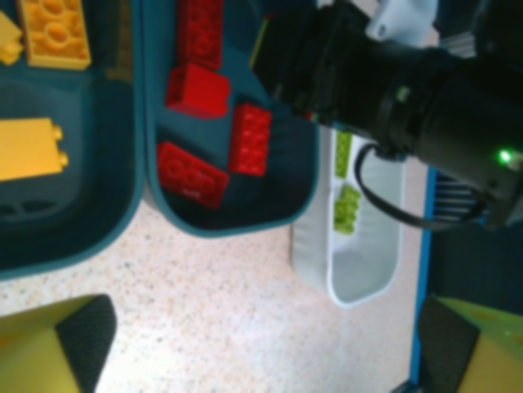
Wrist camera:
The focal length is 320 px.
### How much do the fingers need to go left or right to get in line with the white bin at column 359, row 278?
Roughly 122 mm right.

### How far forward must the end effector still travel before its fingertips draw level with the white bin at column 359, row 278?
Looks like 255 mm.

